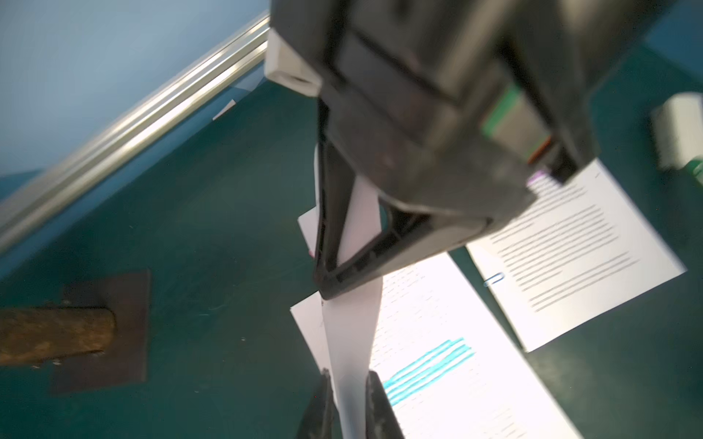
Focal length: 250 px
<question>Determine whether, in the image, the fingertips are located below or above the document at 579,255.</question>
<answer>below</answer>
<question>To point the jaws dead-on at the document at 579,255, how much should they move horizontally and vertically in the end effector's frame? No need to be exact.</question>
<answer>294mm right; 68mm down</answer>
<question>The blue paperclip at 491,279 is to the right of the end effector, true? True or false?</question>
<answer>true</answer>
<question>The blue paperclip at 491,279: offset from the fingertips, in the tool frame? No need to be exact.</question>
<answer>185mm right; 96mm down; 195mm forward</answer>
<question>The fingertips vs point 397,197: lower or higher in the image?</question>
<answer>lower</answer>
